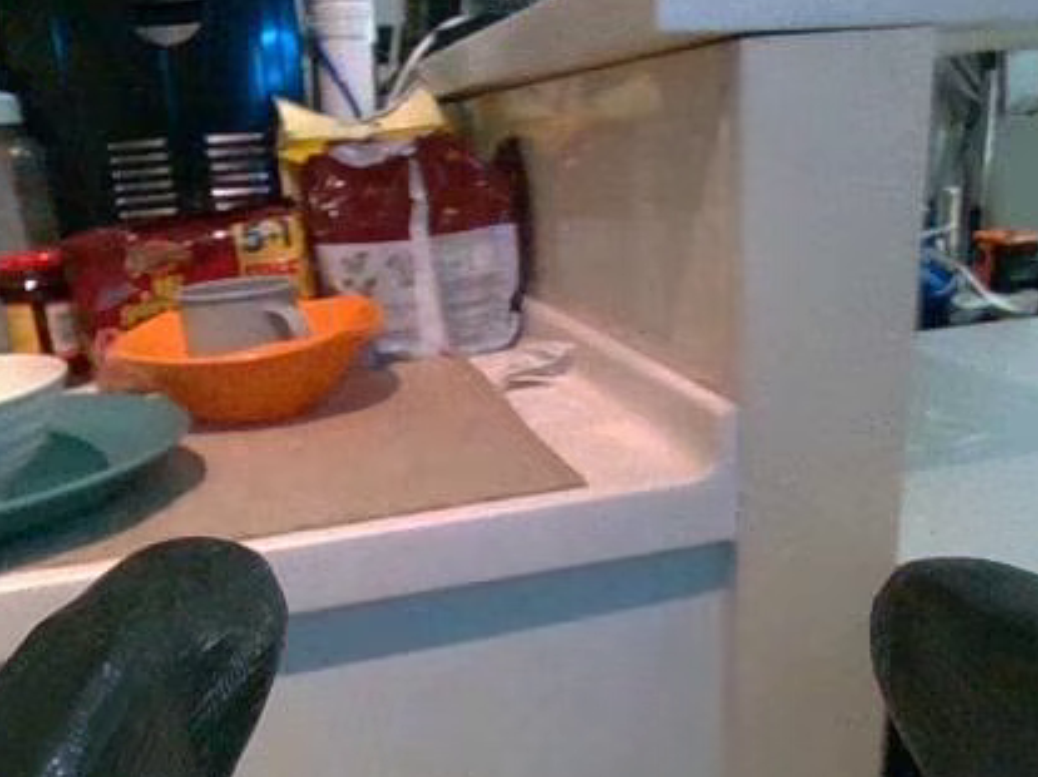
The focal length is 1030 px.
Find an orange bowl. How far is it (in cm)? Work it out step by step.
Location: (264, 384)
Edges: (133, 375), (357, 354)
Size in the image = √((357 - 133)² + (375 - 354)²) = 225 px
Real size ≈ 13.2 cm
Distance = focal length × real size / size in the image = 1030 × 13.2 / 225 = 60.4 cm
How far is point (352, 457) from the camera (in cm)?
54.8
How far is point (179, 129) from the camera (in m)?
0.877
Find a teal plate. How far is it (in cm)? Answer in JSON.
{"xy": [106, 439], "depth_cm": 55.3}
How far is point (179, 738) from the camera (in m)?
0.078
